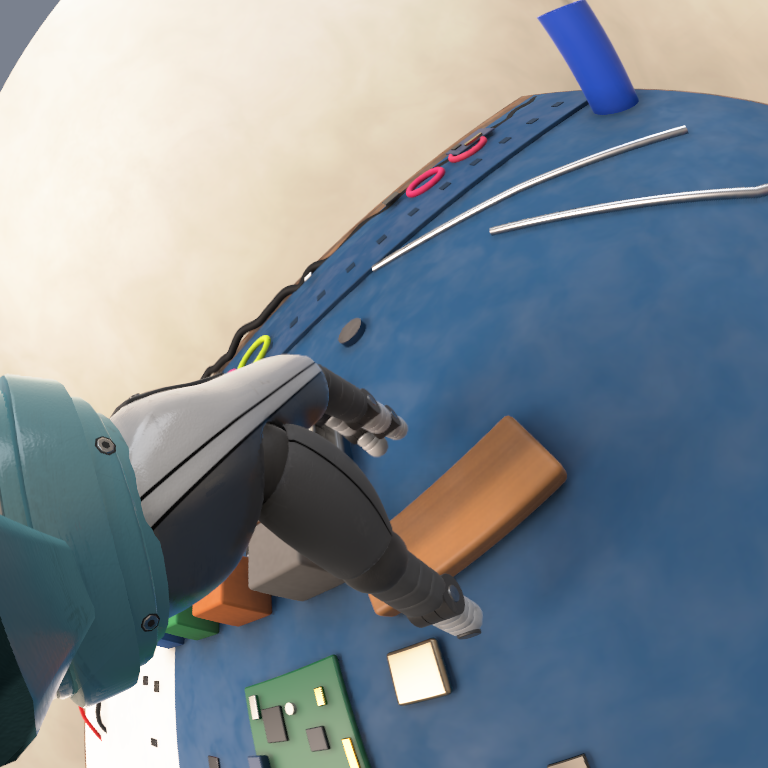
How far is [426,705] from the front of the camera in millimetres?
130

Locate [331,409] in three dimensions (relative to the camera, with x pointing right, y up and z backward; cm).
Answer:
(-2.3, -1.1, -15.2)

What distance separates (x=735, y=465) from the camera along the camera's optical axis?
99 mm

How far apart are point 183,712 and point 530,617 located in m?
0.407

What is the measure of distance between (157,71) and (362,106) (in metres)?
0.803

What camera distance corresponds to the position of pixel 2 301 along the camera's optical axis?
0.979 metres

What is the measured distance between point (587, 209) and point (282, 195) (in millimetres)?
1205

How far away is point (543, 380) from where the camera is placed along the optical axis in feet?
0.667

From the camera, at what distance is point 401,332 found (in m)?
0.341

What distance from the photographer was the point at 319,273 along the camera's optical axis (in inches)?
25.87

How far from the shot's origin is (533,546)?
153 mm

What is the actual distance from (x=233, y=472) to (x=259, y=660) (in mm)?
273

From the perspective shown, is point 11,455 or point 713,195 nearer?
point 11,455

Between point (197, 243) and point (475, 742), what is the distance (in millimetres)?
1515

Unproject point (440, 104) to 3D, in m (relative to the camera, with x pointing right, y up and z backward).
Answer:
(0.216, 1.066, -1.037)

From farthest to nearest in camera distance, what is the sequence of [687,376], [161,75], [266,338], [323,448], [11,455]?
[161,75] → [266,338] → [687,376] → [323,448] → [11,455]

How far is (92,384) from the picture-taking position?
1.398 m

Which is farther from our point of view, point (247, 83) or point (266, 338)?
point (247, 83)

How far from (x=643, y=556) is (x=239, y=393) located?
17.0 cm

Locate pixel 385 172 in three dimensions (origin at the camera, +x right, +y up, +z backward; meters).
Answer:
(0.006, 0.807, -1.180)

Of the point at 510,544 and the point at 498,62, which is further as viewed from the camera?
the point at 498,62

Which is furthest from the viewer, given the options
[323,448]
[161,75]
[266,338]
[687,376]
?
[161,75]

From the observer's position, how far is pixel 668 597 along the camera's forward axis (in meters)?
0.094
